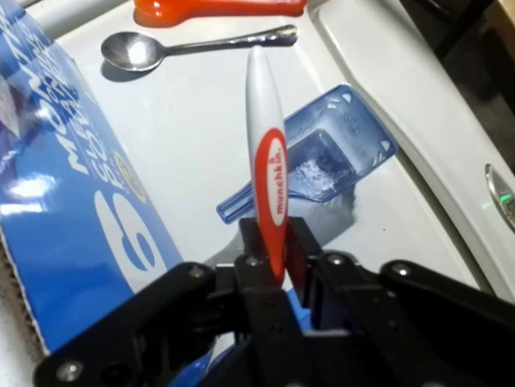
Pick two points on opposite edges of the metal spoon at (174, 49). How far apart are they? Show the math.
Real size ≈ 17.6 cm
Endpoints: (102, 53), (292, 45)
Size in the image = sqrt((292 - 102)^2 + (53 - 45)^2) = 190 px
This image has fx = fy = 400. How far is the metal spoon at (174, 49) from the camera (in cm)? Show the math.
Distance = focal length * real size / size in the image = 400 * 17.6 / 190 = 37.1 cm
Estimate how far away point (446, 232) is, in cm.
34.8
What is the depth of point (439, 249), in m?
0.331
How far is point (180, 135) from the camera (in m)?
0.368
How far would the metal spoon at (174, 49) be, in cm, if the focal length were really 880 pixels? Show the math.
Distance = focal length * real size / size in the image = 880 * 17.6 / 190 = 81.5 cm
